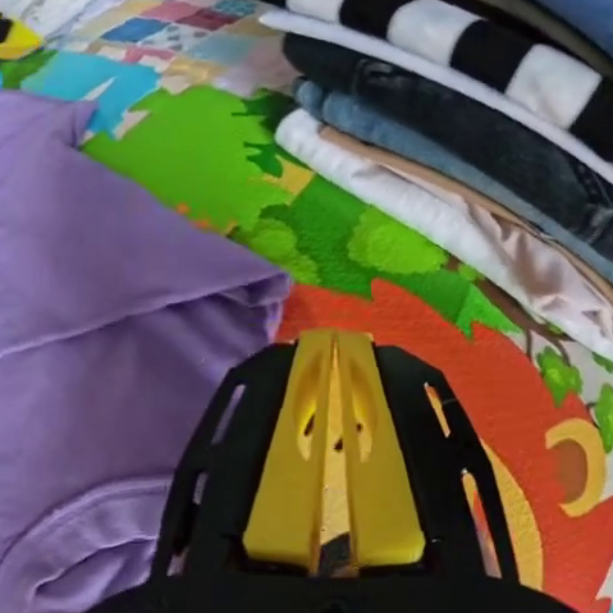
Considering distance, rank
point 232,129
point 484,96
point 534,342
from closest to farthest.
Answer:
point 484,96 < point 534,342 < point 232,129

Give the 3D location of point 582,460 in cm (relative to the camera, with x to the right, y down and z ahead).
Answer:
(25.1, 13.5, 24.8)

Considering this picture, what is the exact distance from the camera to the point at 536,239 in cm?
26.1

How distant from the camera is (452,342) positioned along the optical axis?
28.8 centimetres

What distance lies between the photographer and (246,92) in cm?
40.4

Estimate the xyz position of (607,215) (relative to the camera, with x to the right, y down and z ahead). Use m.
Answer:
(0.202, -0.067, 0.190)

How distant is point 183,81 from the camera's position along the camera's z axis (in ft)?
1.341

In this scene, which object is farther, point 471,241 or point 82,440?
point 471,241

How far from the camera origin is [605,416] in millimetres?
270

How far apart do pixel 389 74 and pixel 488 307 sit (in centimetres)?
21.7

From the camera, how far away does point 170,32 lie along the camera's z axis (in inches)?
18.83

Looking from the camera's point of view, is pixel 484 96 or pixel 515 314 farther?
pixel 515 314

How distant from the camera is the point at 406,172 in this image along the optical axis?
307 millimetres

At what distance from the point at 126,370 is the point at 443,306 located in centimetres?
26.0

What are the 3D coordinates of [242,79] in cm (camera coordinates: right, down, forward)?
(-8.6, -29.3, 41.9)

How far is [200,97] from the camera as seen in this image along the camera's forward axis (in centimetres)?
39.3

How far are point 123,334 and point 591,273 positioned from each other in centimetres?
37.9

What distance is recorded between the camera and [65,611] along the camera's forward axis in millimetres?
155

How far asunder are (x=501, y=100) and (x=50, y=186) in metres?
0.372

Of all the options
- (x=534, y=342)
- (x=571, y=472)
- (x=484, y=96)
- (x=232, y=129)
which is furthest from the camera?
(x=232, y=129)

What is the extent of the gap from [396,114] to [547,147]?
11.7 cm

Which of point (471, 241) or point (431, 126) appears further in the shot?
point (471, 241)

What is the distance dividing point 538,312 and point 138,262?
34.2 centimetres
